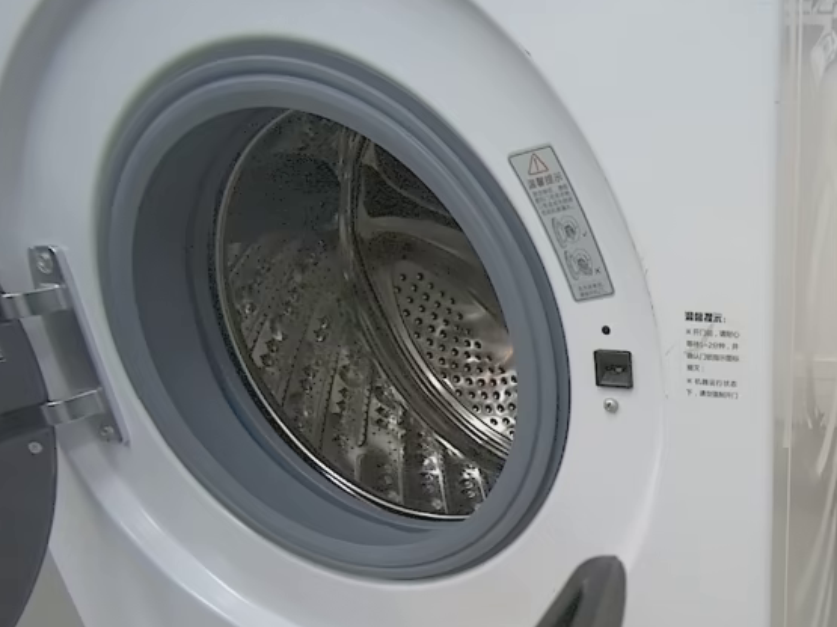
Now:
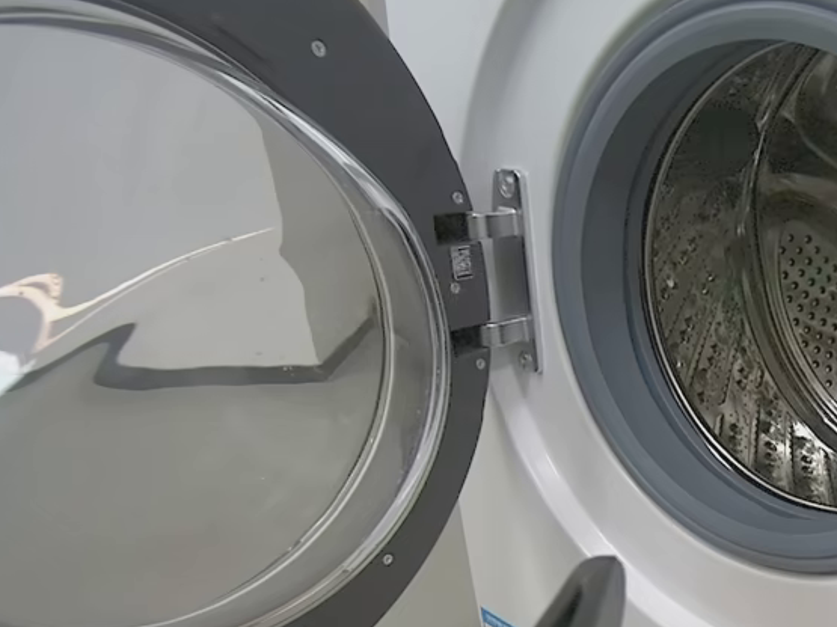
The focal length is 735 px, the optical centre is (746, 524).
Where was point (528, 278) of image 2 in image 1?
[89, 350]
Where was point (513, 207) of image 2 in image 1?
[56, 282]
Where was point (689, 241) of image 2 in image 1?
[291, 292]
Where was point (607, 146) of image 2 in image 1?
[140, 213]
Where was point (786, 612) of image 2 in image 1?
[432, 617]
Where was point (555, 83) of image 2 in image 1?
[73, 158]
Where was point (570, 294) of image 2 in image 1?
[139, 359]
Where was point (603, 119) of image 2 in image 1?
[129, 188]
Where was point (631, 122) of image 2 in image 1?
[161, 188]
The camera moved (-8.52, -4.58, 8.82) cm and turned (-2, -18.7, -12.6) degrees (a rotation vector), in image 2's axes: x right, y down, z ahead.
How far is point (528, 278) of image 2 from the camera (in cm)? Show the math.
In image 1: (89, 350)
Lens distortion: too large to triangulate
Estimated depth ≈ 54.5 cm
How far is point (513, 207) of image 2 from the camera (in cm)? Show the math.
In image 1: (56, 282)
Lens distortion: too large to triangulate
Estimated depth ≈ 52.6 cm
